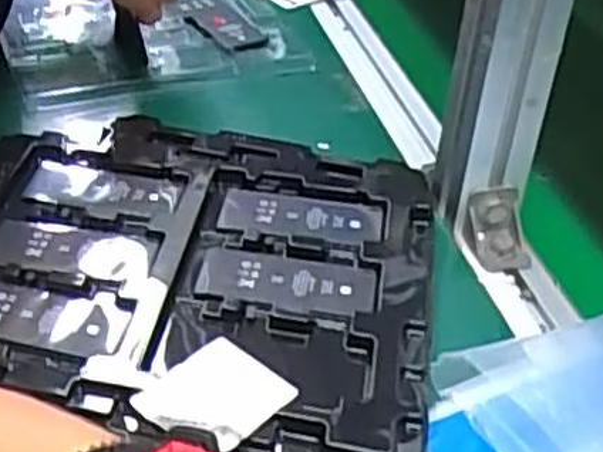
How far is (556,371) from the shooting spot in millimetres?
478

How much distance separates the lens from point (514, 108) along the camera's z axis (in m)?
0.521

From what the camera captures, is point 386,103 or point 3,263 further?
point 386,103

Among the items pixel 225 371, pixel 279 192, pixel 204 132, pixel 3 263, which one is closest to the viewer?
pixel 225 371

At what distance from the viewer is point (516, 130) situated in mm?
528

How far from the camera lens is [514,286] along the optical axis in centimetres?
54.1

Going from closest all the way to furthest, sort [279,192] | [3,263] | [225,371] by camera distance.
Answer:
[225,371], [3,263], [279,192]

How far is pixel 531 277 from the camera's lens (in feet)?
1.790

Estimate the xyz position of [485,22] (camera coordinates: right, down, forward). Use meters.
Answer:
(0.093, -0.104, 0.485)

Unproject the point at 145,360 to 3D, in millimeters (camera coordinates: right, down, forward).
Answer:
(-75, 64, 443)

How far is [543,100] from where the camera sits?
519 millimetres

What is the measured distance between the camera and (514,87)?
0.515 metres

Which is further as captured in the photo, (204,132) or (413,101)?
(413,101)

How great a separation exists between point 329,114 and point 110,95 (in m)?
0.155

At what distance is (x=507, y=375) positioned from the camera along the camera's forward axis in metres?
0.467

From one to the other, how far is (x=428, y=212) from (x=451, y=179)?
0.030 m

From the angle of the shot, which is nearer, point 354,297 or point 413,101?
point 354,297

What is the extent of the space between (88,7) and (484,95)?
0.394 meters

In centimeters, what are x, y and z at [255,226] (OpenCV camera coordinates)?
(-2.6, 0.0, 53.0)

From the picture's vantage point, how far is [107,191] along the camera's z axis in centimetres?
55.5

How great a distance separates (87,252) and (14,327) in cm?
6.3

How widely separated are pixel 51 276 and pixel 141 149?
124 millimetres

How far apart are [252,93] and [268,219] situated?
0.544ft
